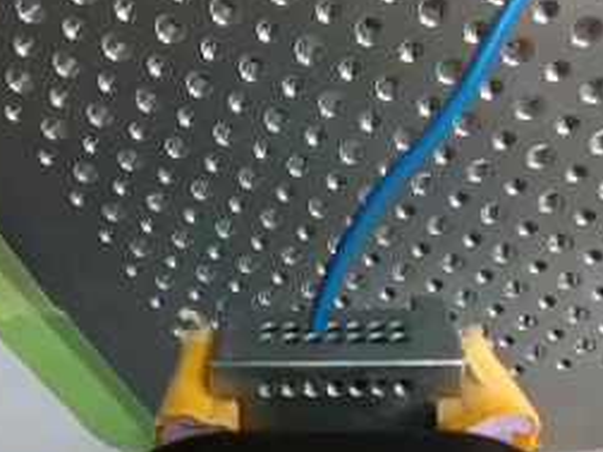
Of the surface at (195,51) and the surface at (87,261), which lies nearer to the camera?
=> surface at (195,51)
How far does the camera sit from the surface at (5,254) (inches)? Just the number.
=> 12.4
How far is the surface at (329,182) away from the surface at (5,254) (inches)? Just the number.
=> 5.9
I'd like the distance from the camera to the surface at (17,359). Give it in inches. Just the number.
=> 14.5
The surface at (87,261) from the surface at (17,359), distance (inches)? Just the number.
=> 3.7
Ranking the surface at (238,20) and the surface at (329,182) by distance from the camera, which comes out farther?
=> surface at (329,182)
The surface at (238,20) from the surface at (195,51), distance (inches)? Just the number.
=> 0.7
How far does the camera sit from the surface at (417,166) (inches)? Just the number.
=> 10.0
